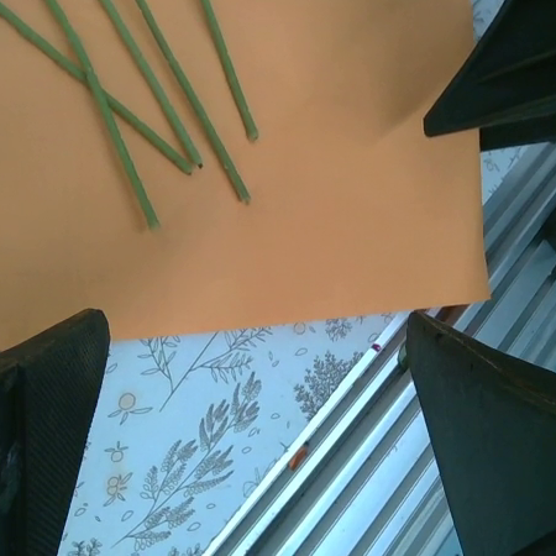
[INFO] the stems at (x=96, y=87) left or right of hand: left
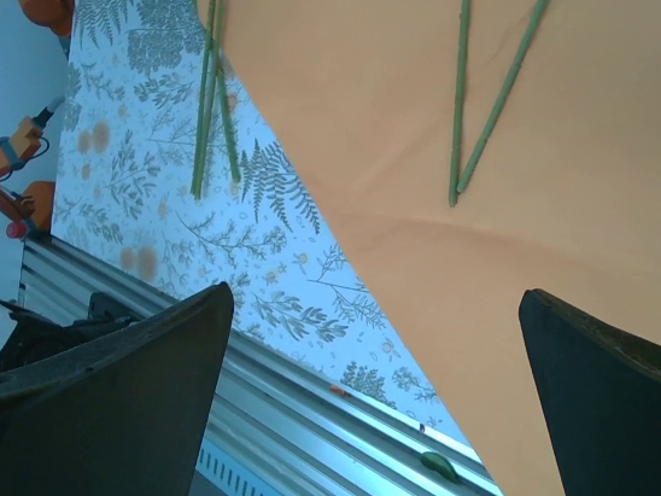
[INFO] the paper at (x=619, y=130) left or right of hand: right
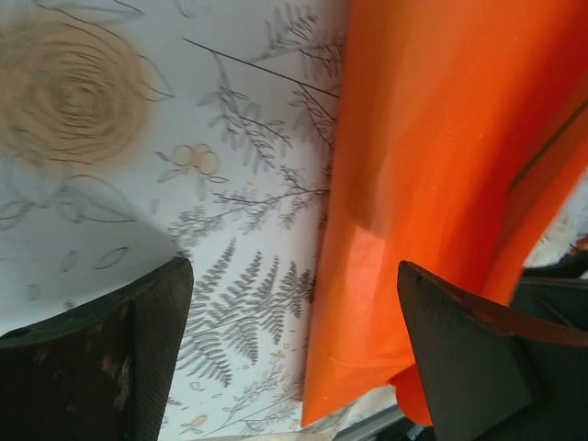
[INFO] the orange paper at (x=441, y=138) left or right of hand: right
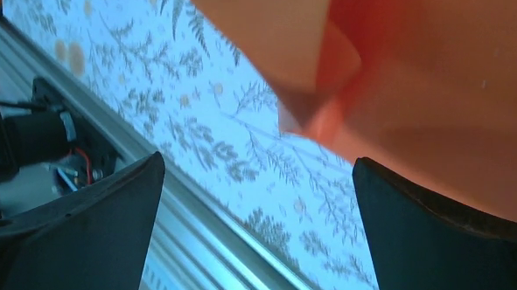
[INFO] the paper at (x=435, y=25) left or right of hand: right
